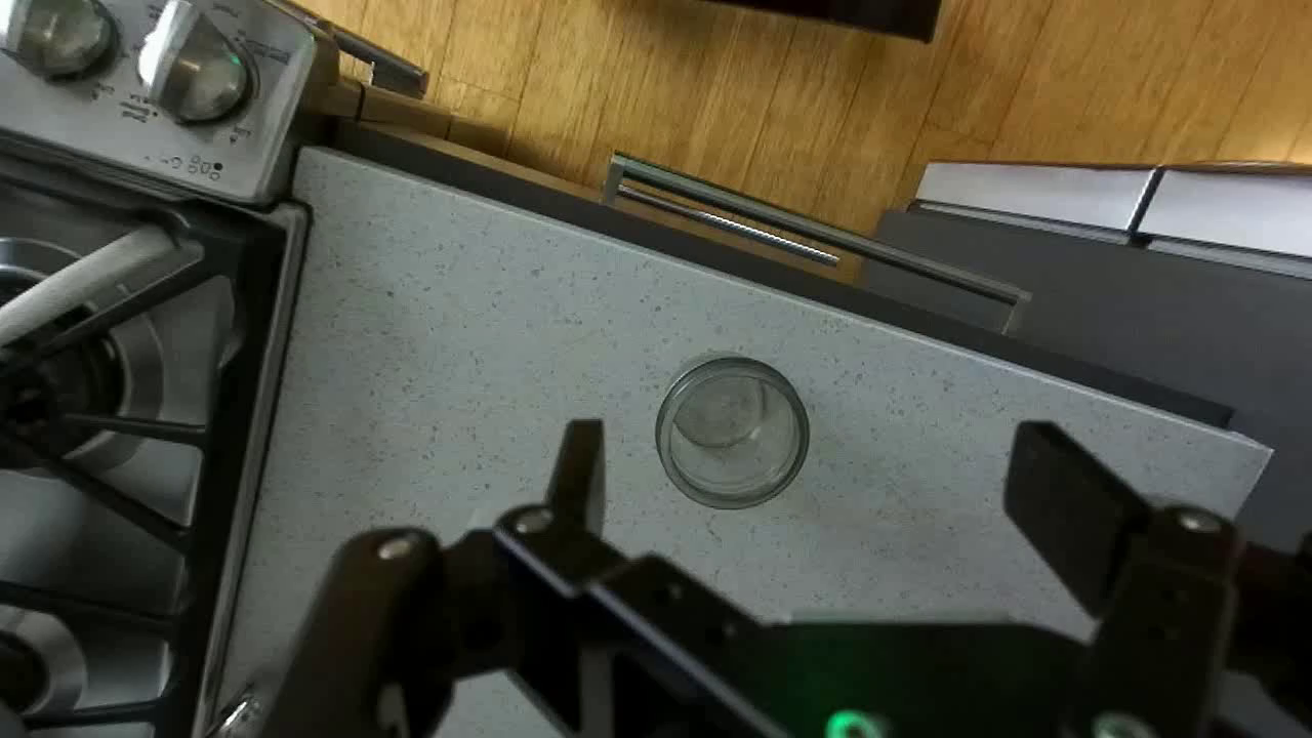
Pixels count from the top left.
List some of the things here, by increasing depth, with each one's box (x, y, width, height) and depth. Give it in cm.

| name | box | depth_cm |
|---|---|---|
| stainless steel gas stove | [0, 0, 337, 737] | 40.9 |
| clear glass cup | [656, 357, 153, 151] | 49.7 |
| dark gray cabinet | [875, 211, 437, 525] | 60.1 |

